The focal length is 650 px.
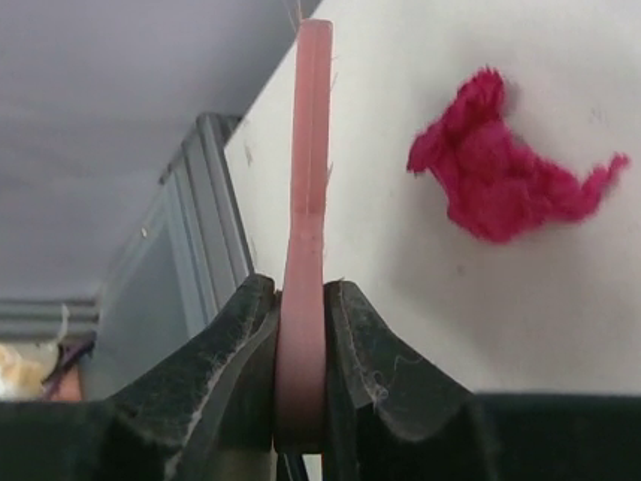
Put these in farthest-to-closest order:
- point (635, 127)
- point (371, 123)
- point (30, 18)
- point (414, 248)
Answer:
point (30, 18), point (371, 123), point (414, 248), point (635, 127)

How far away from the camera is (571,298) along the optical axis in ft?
0.773

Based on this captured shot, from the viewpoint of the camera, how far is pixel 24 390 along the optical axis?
0.679m

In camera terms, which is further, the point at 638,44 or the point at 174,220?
the point at 174,220

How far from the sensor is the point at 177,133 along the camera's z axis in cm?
51.9

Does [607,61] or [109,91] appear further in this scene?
[109,91]

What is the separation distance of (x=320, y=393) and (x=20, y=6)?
373mm

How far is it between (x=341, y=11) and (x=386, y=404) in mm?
330

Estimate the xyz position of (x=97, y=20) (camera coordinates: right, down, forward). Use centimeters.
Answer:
(-14.5, -14.3, 41.2)

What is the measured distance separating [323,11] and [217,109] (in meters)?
0.153

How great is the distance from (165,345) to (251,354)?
44.5 centimetres

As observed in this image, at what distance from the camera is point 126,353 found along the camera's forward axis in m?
0.586

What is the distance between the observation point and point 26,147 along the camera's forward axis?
1.595 ft

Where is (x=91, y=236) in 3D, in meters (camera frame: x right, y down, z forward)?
(-0.211, -0.004, 0.596)

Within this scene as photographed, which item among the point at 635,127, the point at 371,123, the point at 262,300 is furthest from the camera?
the point at 371,123

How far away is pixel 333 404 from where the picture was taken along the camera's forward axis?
0.318 feet

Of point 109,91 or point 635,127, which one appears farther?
point 109,91

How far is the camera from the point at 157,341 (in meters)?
0.530

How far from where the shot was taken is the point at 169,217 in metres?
0.530

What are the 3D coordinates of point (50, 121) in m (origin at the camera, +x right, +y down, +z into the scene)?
(-0.200, -0.088, 0.472)

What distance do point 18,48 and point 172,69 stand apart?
4.04 inches

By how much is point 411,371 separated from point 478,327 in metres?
0.190

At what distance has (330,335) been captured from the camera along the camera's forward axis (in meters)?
0.111
